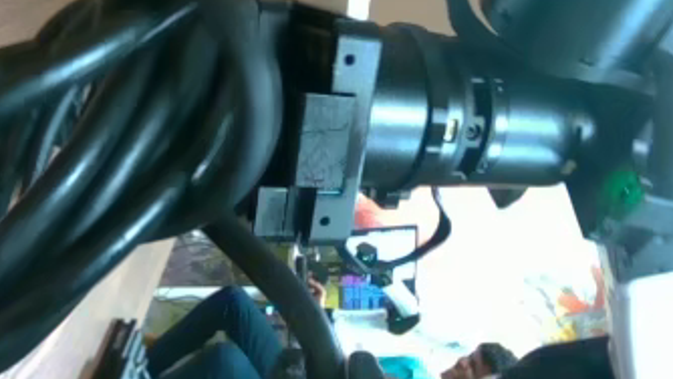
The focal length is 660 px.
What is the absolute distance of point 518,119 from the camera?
22.5cm

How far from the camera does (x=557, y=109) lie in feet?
0.758

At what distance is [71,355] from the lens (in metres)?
0.532

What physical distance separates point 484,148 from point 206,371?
154.3 centimetres

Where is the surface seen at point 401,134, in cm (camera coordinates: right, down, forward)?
(2.1, -1.8, 20.6)

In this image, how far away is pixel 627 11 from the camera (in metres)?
0.197

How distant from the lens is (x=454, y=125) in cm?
21.2

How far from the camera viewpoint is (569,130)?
23.5cm

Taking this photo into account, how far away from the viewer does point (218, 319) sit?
1.796 metres

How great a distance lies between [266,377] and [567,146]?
0.185 meters

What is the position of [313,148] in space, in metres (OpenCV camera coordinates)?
(-0.006, -0.011, 0.178)

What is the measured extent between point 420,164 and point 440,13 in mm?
677

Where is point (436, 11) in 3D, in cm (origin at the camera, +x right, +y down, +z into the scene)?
(13.0, -23.4, 84.3)

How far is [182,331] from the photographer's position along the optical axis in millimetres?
1783

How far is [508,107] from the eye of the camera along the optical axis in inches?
8.74
